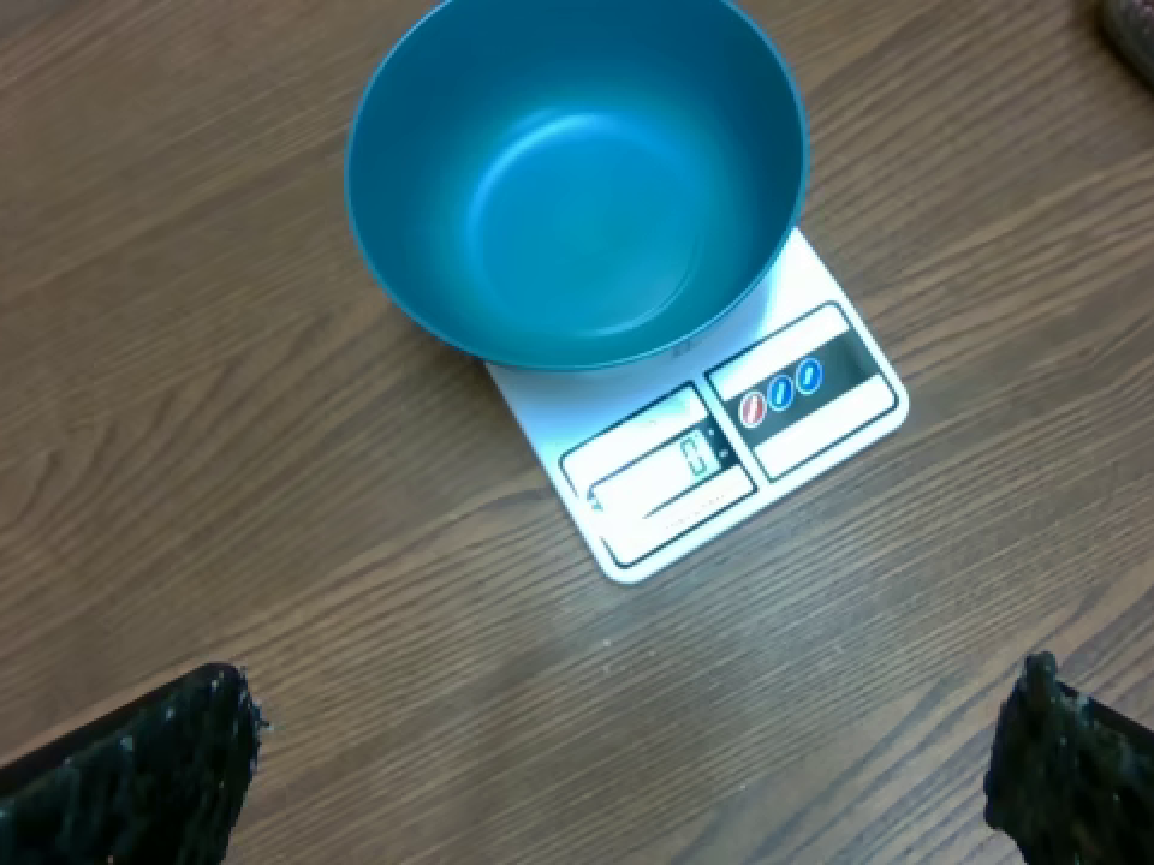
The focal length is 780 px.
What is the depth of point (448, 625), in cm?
34.1
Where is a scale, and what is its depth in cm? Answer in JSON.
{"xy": [676, 436], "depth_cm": 33.6}
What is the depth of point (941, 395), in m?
0.353
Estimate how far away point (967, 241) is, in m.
0.371
